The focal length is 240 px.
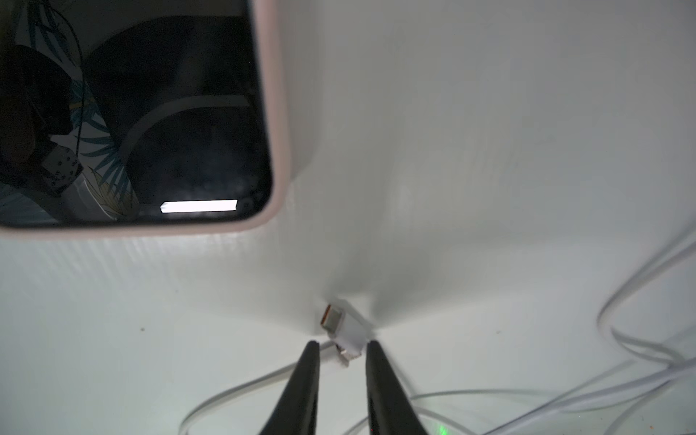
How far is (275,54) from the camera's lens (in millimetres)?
51

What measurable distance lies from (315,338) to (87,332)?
0.083 meters

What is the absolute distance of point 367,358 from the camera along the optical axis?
3.53 inches

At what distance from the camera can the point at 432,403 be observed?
14.3cm

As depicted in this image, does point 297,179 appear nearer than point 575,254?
Yes

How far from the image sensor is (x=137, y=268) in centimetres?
7.7

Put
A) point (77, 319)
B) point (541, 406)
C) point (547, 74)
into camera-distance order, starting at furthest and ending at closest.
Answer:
point (541, 406) → point (77, 319) → point (547, 74)

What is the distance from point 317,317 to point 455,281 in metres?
0.055

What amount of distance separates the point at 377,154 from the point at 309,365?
0.066 metres

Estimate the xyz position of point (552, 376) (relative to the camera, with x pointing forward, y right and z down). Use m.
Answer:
(0.139, 0.120, 0.086)

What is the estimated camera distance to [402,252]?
3.32 inches

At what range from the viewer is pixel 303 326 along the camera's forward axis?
0.325 ft

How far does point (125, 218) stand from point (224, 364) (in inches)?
2.87

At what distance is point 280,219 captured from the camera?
0.073 m

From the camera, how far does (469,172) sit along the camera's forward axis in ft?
0.231

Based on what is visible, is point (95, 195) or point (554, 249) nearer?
point (95, 195)

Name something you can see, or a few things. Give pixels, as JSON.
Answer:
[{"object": "charging cable", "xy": [242, 389]}]

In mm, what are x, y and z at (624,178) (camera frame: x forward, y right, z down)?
(76, 88, -10)
